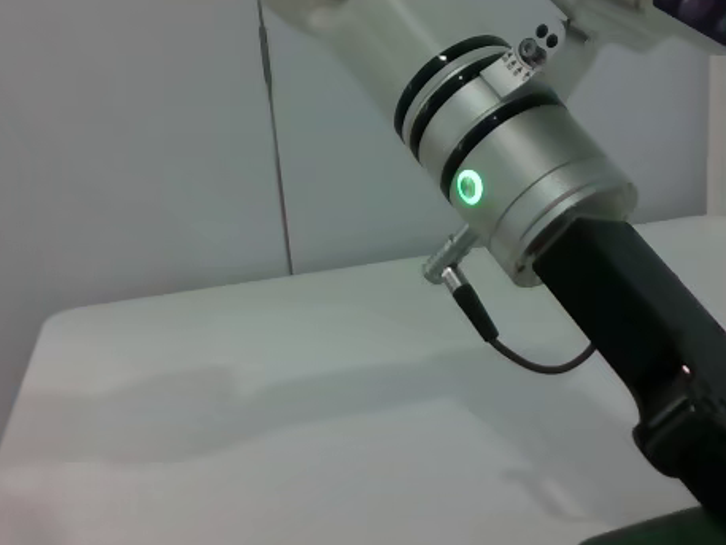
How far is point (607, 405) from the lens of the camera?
1.691ft

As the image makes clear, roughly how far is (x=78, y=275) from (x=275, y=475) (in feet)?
0.953

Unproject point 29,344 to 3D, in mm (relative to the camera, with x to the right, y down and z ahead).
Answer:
(-241, 51, 706)

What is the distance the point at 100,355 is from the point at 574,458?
308mm

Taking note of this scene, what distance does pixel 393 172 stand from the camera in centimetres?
72.3

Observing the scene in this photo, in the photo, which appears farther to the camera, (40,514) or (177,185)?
(177,185)

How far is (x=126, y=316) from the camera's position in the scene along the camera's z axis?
67.2 cm

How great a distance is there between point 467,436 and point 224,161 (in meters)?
0.294

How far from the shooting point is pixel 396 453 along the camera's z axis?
0.485m

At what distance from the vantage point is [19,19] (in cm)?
62.6

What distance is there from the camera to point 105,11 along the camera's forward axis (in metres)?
0.636

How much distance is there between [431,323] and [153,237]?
21.6 centimetres

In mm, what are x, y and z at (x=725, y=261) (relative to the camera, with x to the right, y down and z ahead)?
(263, -8, 698)

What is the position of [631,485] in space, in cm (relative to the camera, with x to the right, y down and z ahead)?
(12.4, 9.8, 44.8)

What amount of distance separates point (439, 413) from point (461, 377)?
0.043 metres

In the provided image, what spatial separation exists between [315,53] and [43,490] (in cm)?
35.0

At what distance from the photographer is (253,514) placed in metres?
0.445

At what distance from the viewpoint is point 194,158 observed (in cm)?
68.1

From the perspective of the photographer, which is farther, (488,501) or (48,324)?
(48,324)

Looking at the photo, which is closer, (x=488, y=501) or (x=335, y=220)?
(x=488, y=501)

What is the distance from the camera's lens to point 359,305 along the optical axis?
0.663 m
